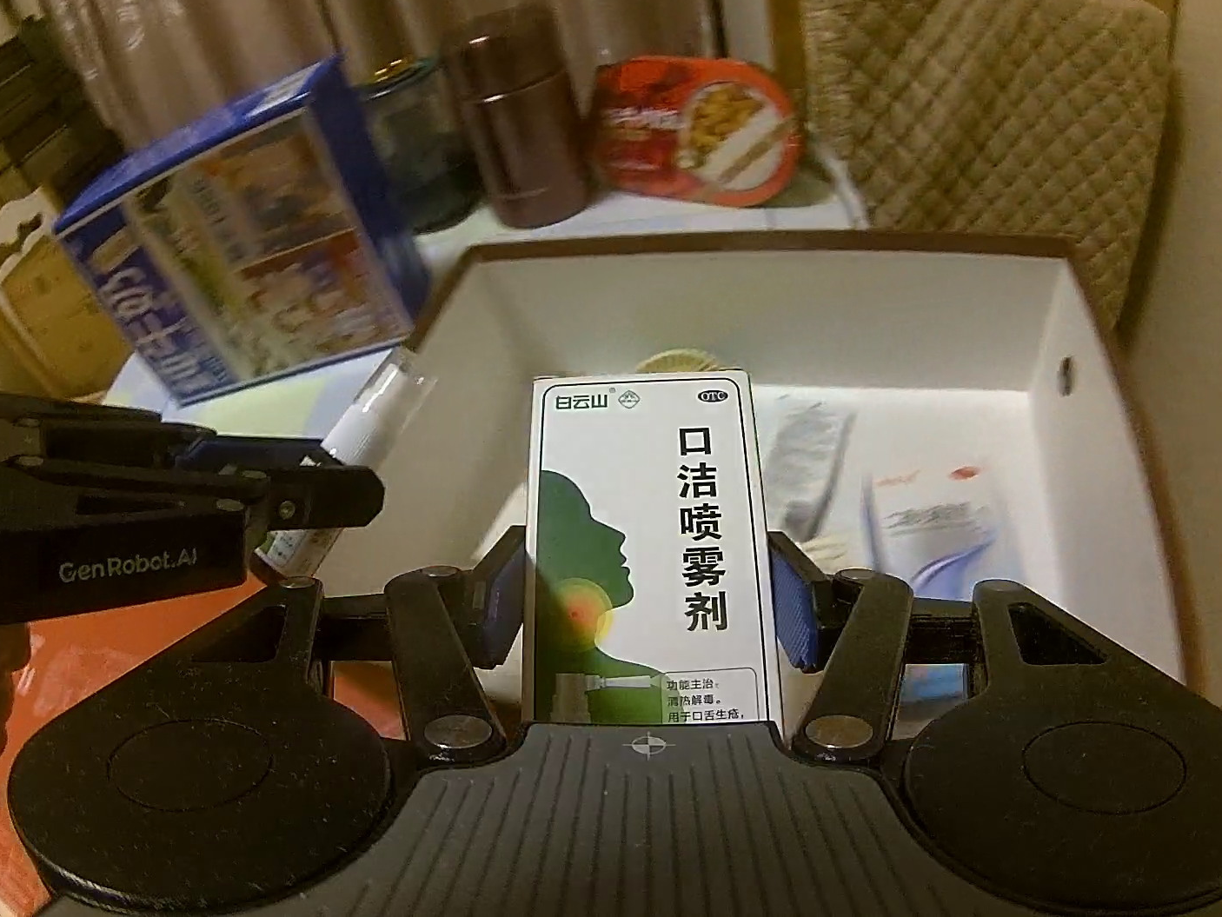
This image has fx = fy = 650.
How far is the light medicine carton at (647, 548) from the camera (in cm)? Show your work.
True span ≈ 4.8 cm
Opposite edges: (525, 546), (768, 550)
Span in pixels = sqrt((768 - 525)^2 + (550 - 546)^2) = 243 px
Depth = focal length * true span / span in pixels = 650 * 4.8 / 243 = 12.8 cm
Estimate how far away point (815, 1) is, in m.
0.491
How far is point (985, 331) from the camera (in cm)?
33.3
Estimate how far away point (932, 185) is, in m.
0.584
